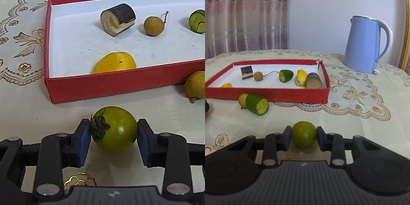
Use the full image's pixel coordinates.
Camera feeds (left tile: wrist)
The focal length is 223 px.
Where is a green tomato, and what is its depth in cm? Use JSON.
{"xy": [115, 129], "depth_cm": 13.5}
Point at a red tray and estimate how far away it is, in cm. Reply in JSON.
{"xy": [115, 83], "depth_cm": 20.5}
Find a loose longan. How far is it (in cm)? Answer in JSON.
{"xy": [199, 84], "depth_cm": 20.3}
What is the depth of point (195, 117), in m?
0.200
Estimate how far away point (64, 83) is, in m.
0.193
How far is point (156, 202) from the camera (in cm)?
5.3
